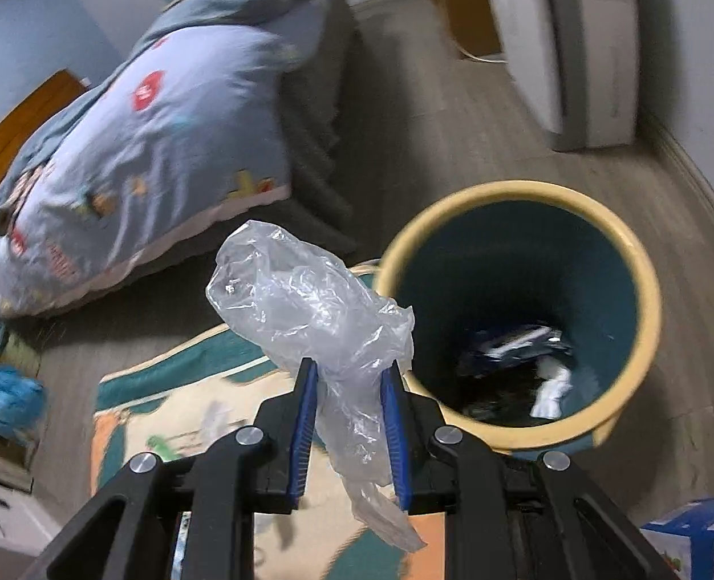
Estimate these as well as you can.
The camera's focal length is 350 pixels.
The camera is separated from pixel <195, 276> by 35.5 in.
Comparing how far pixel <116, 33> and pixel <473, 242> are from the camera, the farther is pixel <116, 33>.
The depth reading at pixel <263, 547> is 9.9 in.
